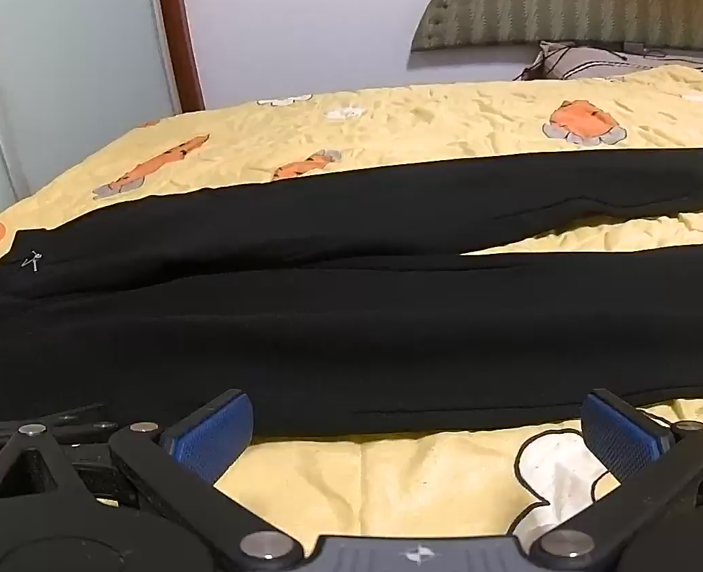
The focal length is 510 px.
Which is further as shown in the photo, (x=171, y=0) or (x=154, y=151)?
(x=171, y=0)

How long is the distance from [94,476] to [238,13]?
5.447ft

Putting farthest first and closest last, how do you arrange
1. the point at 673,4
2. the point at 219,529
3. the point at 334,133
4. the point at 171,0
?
the point at 171,0
the point at 673,4
the point at 334,133
the point at 219,529

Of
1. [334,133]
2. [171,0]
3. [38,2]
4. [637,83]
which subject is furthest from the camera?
[171,0]

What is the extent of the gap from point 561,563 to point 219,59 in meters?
1.74

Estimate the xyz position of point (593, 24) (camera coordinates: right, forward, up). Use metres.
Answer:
(0.649, 1.161, 0.729)

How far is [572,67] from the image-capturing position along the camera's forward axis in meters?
1.01

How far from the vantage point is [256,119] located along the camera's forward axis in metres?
0.67

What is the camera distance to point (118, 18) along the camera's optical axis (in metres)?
1.24

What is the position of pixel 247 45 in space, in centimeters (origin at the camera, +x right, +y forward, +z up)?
(-35.6, 149.1, 76.4)

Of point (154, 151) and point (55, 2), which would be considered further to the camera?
point (55, 2)

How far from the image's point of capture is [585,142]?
1.285 ft

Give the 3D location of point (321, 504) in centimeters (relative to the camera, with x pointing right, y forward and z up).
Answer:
(-1.3, 17.2, -7.9)

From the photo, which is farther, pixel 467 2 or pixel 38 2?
pixel 467 2

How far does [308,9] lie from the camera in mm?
1386

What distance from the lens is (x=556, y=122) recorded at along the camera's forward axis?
453 mm

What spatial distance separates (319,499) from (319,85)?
1.51 m

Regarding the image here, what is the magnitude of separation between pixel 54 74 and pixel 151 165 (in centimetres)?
79.3

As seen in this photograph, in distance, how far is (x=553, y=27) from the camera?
120.1 cm

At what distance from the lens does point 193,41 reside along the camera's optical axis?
4.983ft

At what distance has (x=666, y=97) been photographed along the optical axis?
1.679 feet

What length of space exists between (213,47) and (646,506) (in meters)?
1.74

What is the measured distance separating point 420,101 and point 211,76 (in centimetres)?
121.5
